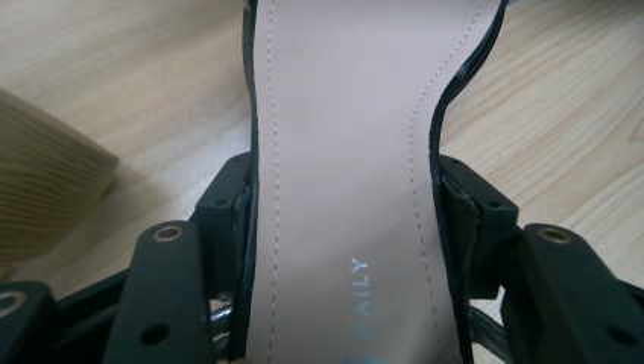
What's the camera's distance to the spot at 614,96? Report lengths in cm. I'd say 18.7cm.
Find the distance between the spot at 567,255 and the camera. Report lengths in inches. 2.5in, roughly.
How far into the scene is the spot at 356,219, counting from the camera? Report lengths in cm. 8.3cm, roughly.
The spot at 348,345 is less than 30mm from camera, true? no
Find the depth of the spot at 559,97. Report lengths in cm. It's roughly 18.1cm from the lens.
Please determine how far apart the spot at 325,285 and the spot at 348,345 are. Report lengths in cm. Looks like 1.3cm.
